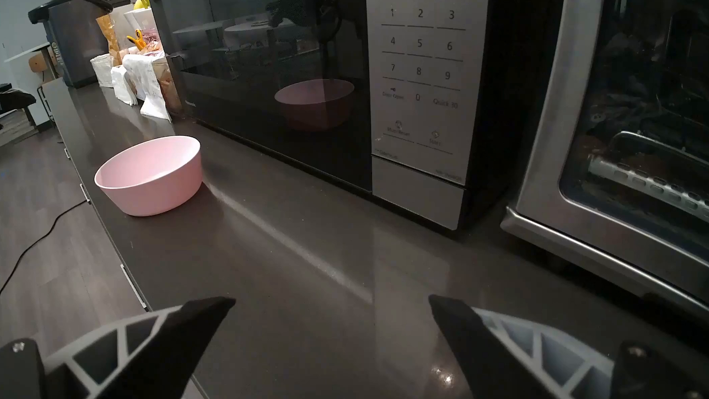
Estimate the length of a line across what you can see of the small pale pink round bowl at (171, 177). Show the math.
Real size ≈ 10.1 cm
Edges: (105, 193), (200, 161)
Size in the image = √((200 - 105)² + (193 - 161)²) = 100 px
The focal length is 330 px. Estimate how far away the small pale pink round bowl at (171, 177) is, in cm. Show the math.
Distance from the camera = focal length · real size / size in the image = 330 · 10.1 / 100 = 33.3 cm
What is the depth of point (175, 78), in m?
0.511
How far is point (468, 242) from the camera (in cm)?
26.1
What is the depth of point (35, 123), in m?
3.793
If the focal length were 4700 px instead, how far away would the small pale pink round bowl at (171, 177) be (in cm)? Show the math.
Distance from the camera = focal length · real size / size in the image = 4700 · 10.1 / 100 = 474.7 cm
